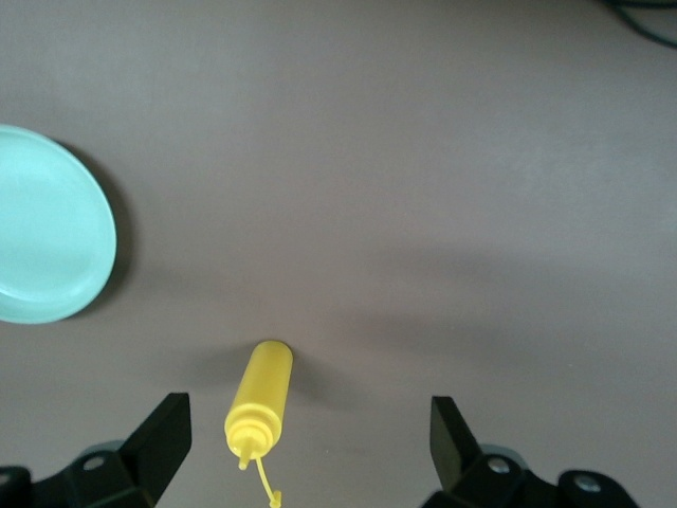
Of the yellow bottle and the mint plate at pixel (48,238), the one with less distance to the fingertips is the yellow bottle.
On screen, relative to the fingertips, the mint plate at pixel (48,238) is higher.
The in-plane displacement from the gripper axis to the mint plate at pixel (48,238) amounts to 29.8 cm left and 4.6 cm up.
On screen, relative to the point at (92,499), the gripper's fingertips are higher.
